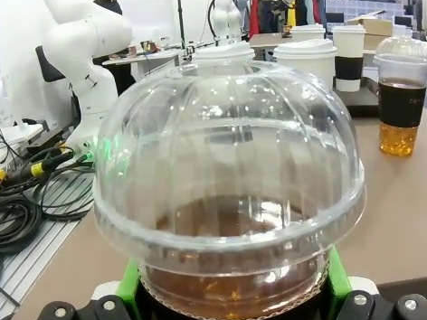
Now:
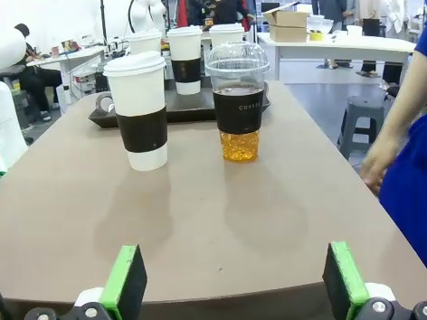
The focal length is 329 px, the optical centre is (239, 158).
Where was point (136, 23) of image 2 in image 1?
[216, 27]
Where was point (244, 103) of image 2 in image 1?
[413, 97]
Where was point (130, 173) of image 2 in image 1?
hidden
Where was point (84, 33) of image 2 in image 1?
[162, 35]
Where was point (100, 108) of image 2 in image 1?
hidden
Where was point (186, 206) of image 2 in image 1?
[370, 195]
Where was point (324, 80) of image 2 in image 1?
hidden
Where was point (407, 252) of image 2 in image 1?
out of view
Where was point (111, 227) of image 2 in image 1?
hidden
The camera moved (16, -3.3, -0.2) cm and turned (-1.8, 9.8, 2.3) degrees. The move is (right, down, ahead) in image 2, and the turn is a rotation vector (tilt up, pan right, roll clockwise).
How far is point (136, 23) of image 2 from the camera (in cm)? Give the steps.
Match in image 1: (216, 27)
Lens distortion: too large to triangulate
Estimated depth: about 218.5 cm
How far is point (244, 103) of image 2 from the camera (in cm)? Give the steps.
Match in image 1: (413, 97)
Lens distortion: too large to triangulate
Estimated depth: about 44.9 cm
